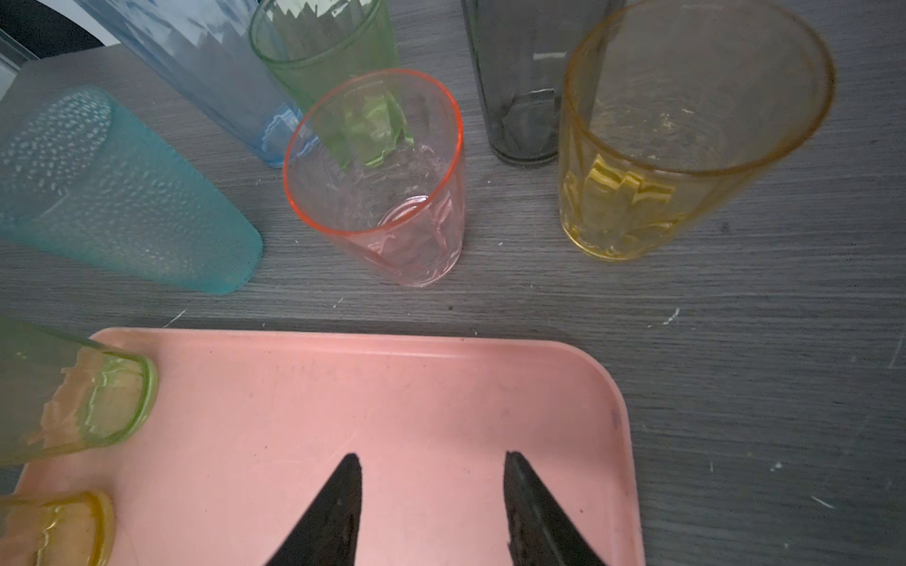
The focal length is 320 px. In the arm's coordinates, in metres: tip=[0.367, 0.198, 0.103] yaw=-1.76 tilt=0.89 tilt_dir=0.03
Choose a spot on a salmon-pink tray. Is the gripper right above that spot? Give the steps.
Salmon-pink tray: pixel (272, 402)
Spot straight below the gripper: (472, 447)
Gap right in the image ~ -0.128 m
Gap up in the image ~ 0.025 m
Image right, in the arm's axes = (cos(yaw), sin(yaw)) = (cos(-1.76), sin(-1.76)) = (-0.188, -0.982)
Image up, in the arm's axes = (-sin(yaw), cos(yaw)) = (0.982, -0.188)
Move = gap right * image right + gap up * image up = -0.128 * (-0.188, -0.982) + 0.025 * (0.982, -0.188) = (0.049, 0.121) m
Target = tip + move = (0.367, 0.198) + (0.049, 0.121) = (0.416, 0.319) m
Length of the move = sqrt(0.049**2 + 0.121**2) = 0.131 m
Lined up (within 0.02 m)? 0.131 >= 0.02, so no
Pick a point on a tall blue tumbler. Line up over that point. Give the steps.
Tall blue tumbler: pixel (105, 199)
Spot straight below the gripper: (472, 447)
Gap right in the image ~ -0.149 m
Gap up in the image ~ 0.103 m
Image right, in the arm's axes = (cos(yaw), sin(yaw)) = (cos(-1.76), sin(-1.76)) = (-0.188, -0.982)
Image up, in the arm's axes = (-sin(yaw), cos(yaw)) = (0.982, -0.188)
Move = gap right * image right + gap up * image up = -0.149 * (-0.188, -0.982) + 0.103 * (0.982, -0.188) = (0.129, 0.127) m
Target = tip + move = (0.367, 0.198) + (0.129, 0.127) = (0.496, 0.325) m
Length of the move = sqrt(0.129**2 + 0.127**2) = 0.181 m
Lined up before moving (within 0.02 m)? 0.181 >= 0.02, so no
